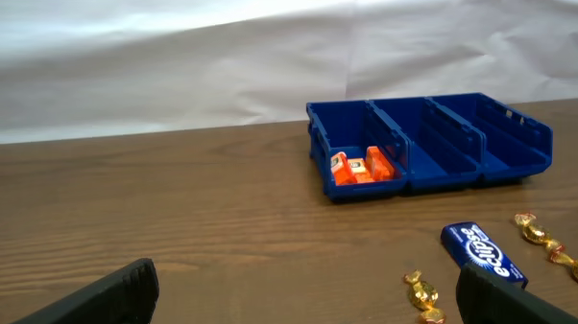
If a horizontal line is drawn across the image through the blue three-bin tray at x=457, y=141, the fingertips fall below it.
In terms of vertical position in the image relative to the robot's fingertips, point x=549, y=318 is further down.
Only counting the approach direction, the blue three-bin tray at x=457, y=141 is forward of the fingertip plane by 13 inches.
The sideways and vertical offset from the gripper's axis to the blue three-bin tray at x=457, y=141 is 8 inches to the right and 3 inches down.
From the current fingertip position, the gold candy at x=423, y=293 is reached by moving 4 inches to the right, 6 inches down and 5 inches forward.
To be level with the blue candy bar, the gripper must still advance 7 inches.
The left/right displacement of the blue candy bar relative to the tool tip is 6 inches to the right.
